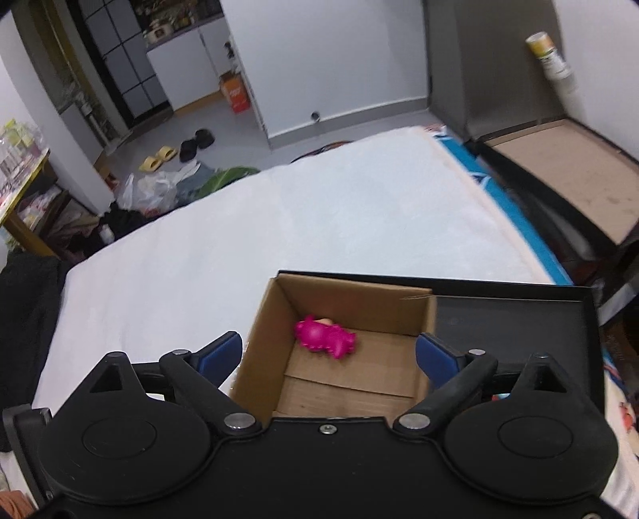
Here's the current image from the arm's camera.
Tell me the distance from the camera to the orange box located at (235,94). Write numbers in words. One hundred seventy centimetres
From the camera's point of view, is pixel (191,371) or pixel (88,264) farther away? Pixel (88,264)
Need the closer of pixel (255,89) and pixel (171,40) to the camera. Pixel (255,89)
